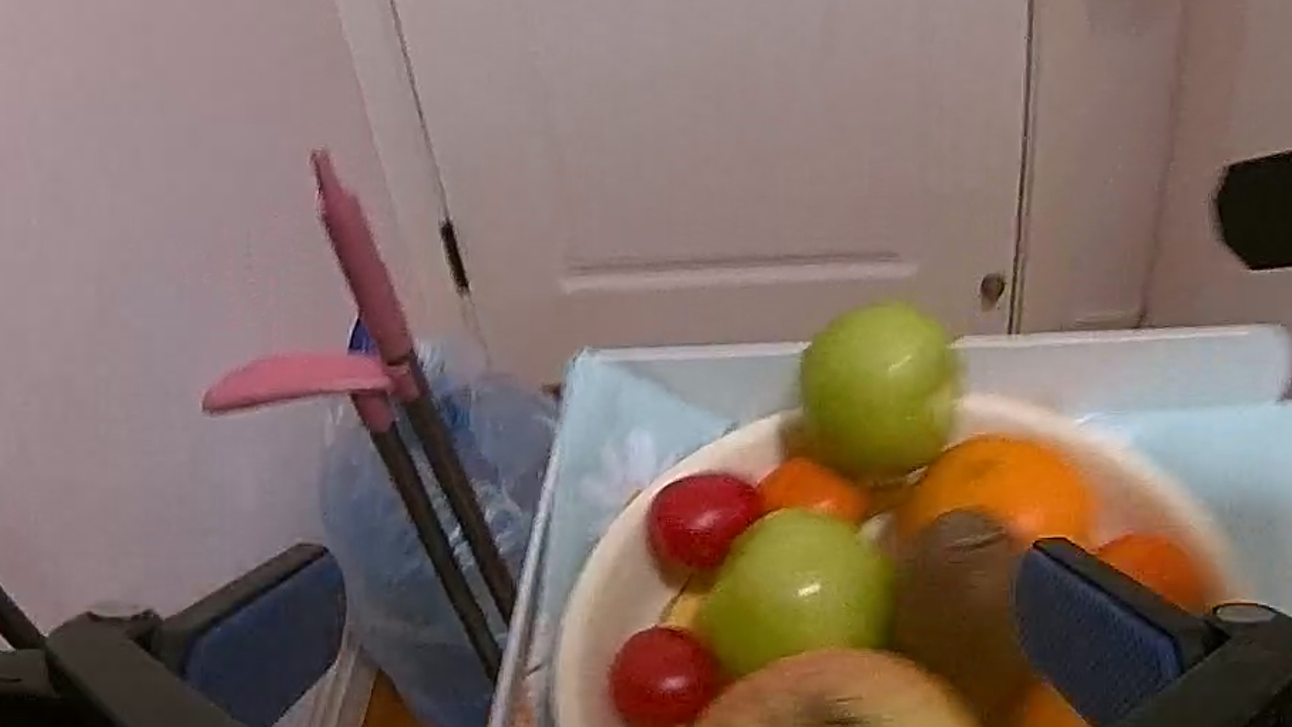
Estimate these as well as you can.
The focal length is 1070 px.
If a waterline drawn on the image rose steadily from its bottom edge, which of the green apple or the kiwi would it reach last?
the green apple
What sign is the green apple's horizontal offset from centre if leftward counts as positive, positive or negative?
negative
